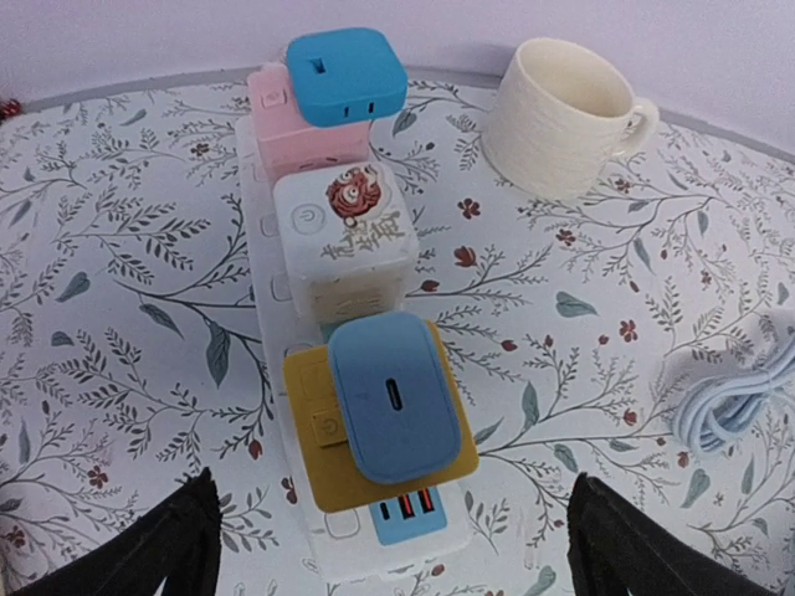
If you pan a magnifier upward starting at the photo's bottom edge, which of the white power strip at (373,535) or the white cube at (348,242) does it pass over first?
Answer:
the white power strip
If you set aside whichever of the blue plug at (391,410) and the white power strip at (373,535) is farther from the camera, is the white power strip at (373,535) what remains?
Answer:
no
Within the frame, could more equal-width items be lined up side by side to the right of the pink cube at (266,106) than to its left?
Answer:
yes
